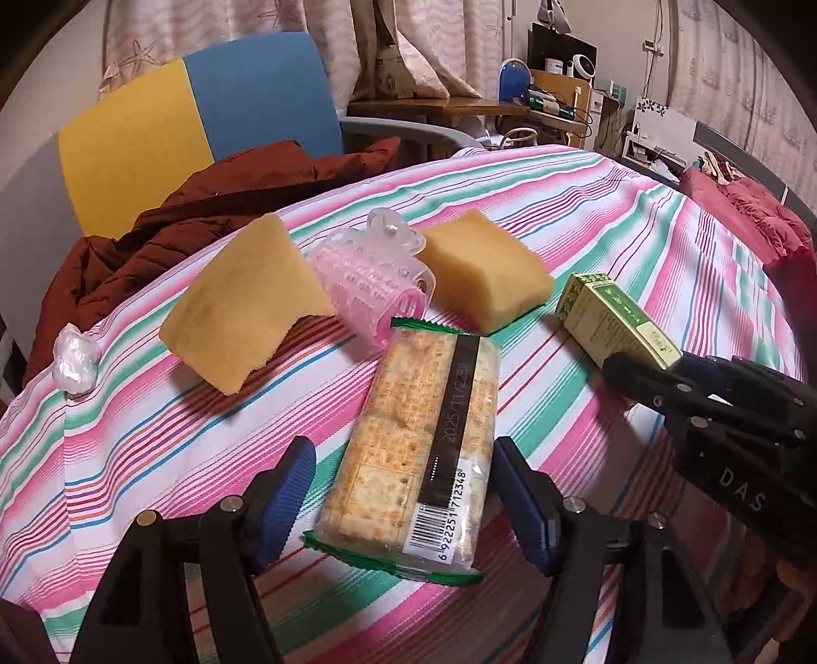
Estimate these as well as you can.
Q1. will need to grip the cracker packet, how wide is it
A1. 5.0 cm

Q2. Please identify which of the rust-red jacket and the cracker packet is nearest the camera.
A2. the cracker packet

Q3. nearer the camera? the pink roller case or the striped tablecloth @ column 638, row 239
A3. the pink roller case

